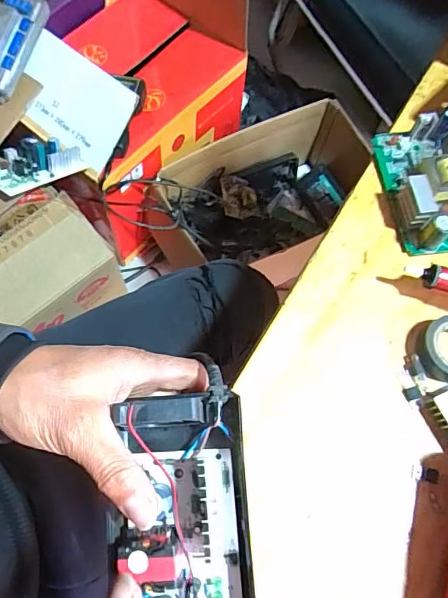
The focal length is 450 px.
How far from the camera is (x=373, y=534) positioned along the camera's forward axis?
0.976ft

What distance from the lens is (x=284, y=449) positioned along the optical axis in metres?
0.321

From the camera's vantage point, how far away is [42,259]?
63.7 cm

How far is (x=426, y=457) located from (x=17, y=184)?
623 mm

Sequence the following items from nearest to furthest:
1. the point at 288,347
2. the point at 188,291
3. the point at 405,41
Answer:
the point at 288,347
the point at 188,291
the point at 405,41

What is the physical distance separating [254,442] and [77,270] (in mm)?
430

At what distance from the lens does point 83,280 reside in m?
0.660

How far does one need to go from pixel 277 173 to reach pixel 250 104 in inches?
10.79

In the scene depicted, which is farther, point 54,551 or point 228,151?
point 228,151

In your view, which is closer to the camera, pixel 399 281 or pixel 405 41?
pixel 399 281

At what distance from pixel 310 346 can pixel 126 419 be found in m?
0.168

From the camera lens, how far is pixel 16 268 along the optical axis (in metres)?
0.625

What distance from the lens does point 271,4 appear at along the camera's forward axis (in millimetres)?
1306

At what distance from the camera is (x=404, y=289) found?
0.378 meters

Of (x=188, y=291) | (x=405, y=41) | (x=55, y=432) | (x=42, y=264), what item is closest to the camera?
(x=55, y=432)

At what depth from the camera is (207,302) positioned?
483 millimetres

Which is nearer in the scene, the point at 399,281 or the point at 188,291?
the point at 399,281

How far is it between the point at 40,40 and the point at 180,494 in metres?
0.782

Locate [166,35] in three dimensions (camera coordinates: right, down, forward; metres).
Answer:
(-0.109, -0.476, 0.871)

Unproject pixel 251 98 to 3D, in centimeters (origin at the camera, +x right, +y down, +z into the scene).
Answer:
(6.3, -49.1, 118.5)

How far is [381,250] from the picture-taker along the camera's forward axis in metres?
0.392

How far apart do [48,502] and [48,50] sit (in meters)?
0.713

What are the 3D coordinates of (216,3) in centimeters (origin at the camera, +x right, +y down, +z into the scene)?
(-1.7, -50.4, 83.6)
